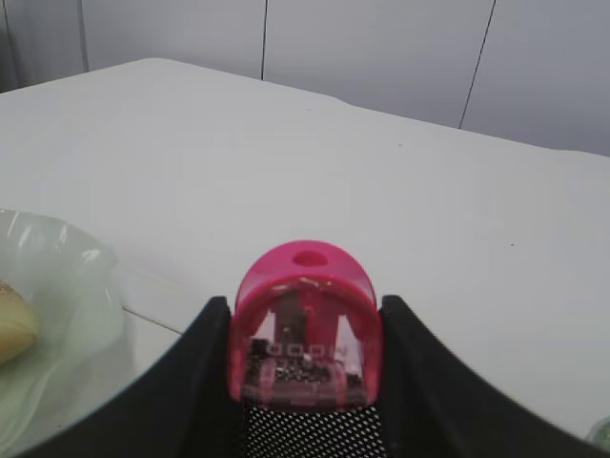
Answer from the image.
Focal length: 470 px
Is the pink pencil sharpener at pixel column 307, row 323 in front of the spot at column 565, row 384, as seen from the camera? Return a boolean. true
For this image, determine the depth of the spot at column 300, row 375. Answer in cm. 10.0 cm or so.
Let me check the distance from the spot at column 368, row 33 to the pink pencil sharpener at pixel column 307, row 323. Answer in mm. 854 mm or so.
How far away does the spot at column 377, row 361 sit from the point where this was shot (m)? It's about 0.102 m away.
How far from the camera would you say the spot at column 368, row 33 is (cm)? Somewhere near 87.0 cm.
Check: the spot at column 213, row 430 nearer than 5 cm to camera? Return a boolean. false
